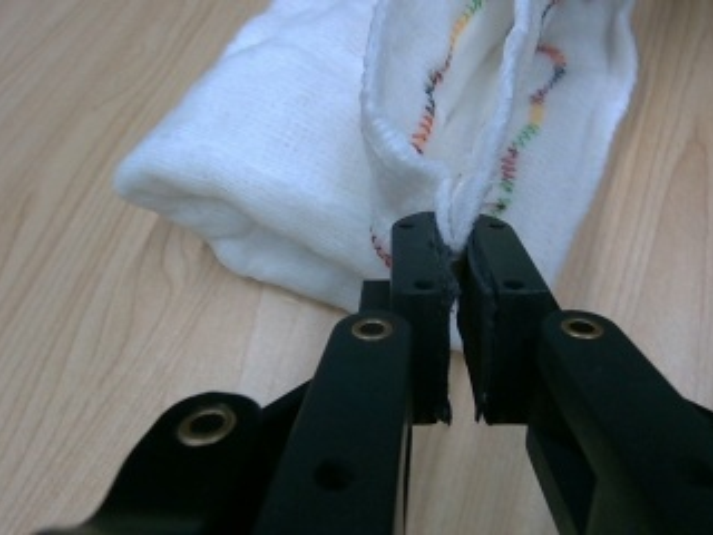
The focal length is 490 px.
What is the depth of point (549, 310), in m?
0.080
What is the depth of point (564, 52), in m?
0.164
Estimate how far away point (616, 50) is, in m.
0.168
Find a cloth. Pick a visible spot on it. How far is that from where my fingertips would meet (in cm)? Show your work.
Where the fingertips would meet: pixel (457, 276), depth ≈ 11.2 cm
Cloth: pixel (346, 128), depth ≈ 13.6 cm
Ahead = object depth - fingertip depth = 13.6 - 11.2 = 2.4 cm
Right of the fingertips ≈ -2.9 cm
Down from the fingertips ≈ -4.1 cm
Straight-line distance = √(ahead² + right² + down²) = √(2.4² + (-2.9)² + (-4.1)²) = 5.6 cm
